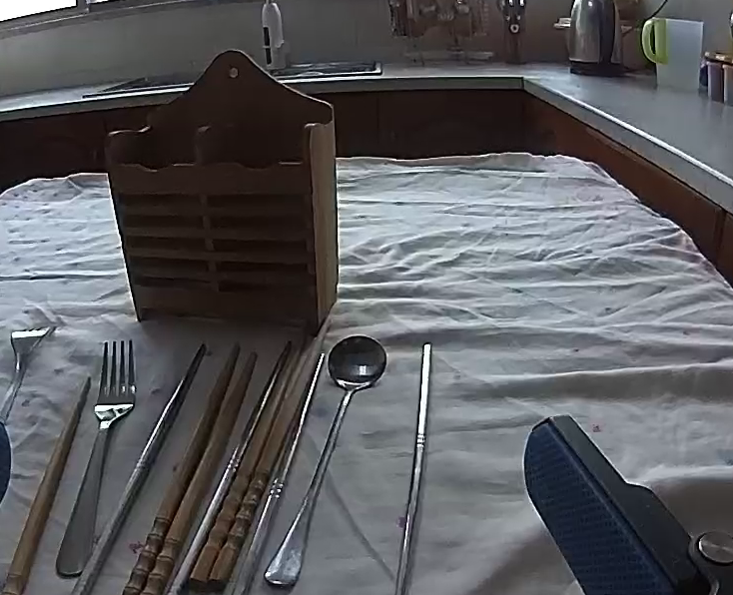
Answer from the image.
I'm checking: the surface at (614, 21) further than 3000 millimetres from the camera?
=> no
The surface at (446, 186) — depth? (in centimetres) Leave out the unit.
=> 67
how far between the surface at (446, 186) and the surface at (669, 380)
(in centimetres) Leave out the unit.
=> 40
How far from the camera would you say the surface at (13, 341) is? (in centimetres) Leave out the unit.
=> 36
